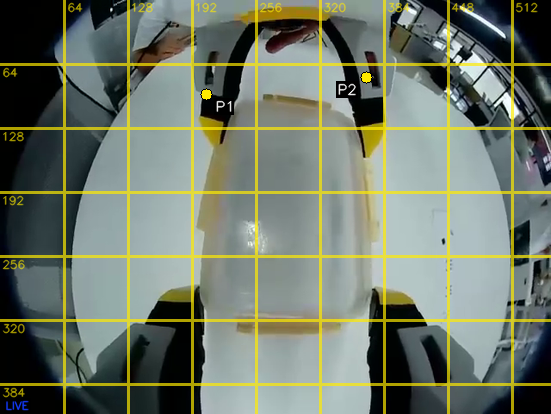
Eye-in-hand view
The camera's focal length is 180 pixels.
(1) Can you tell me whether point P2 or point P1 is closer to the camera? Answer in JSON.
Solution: {"estimate": "point P2"}
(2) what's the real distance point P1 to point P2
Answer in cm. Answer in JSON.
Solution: {"estimate_cm": 10.6}
